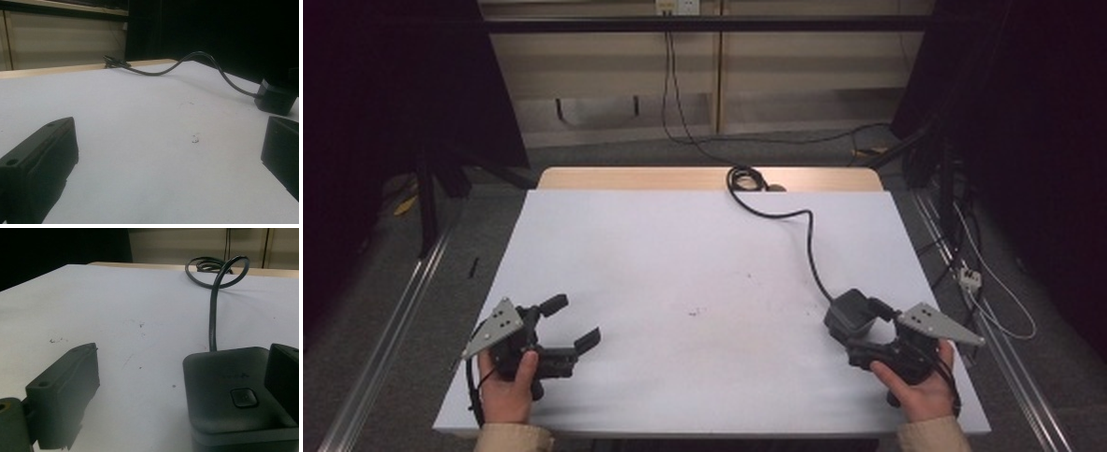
Comparing the dark grey box @ column 238, row 391 with the spot at column 114, row 333, the nearer to the camera is the dark grey box @ column 238, row 391.
From the camera's viewpoint, the farther of the spot at column 194, row 407 and the spot at column 284, row 241 is the spot at column 284, row 241.
From the lens, the spot at column 178, row 239 is about 56.9 inches away.
Measured in 3D, the distance from the dark grey box @ column 238, row 391 to the spot at column 194, row 407 is 1.0 inches.
The spot at column 248, row 431 lies at roughly 3.6 inches from the camera.
The camera is separated from the spot at column 169, row 383 by 7.7 inches.
